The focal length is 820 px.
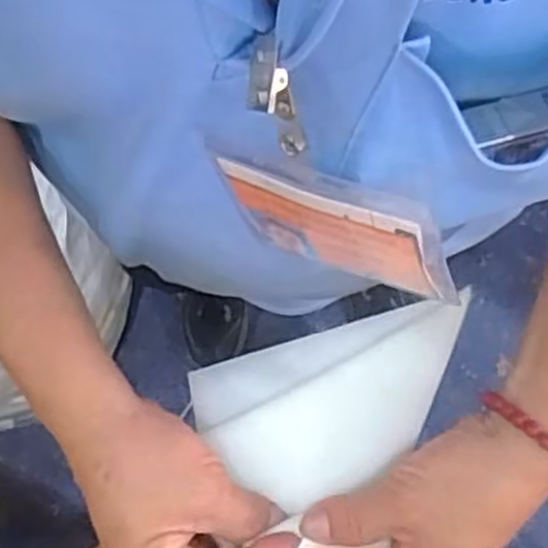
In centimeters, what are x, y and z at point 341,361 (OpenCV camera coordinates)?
(3.6, 4.7, 44.4)

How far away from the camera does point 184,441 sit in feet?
1.297

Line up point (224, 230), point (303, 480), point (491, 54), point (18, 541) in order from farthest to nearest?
point (18, 541), point (303, 480), point (224, 230), point (491, 54)

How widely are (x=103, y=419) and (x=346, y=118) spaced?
197mm

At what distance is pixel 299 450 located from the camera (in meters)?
0.434

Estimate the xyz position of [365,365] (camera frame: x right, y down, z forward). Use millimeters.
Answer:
(50, 49, 442)

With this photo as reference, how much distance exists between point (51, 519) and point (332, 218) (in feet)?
4.090

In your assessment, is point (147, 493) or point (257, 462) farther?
point (257, 462)

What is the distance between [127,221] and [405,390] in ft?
0.565

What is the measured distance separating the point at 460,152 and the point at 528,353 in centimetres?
15.3

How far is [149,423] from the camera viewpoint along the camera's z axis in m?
0.395

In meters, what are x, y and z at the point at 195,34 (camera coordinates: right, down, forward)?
(-0.024, -0.073, 0.250)

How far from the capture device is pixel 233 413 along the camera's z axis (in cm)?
44.4

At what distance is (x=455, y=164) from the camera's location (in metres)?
0.292

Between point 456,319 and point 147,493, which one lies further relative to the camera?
point 456,319

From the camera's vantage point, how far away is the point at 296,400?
44.0 centimetres

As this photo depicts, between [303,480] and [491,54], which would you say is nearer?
[491,54]

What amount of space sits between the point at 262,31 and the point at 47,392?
21.9 centimetres

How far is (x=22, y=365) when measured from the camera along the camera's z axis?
397mm

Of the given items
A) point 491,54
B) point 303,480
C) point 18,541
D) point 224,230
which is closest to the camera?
point 491,54

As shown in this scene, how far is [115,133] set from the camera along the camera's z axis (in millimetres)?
330

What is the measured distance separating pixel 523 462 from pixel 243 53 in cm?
23.7

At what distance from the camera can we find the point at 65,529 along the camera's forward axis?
4.610ft
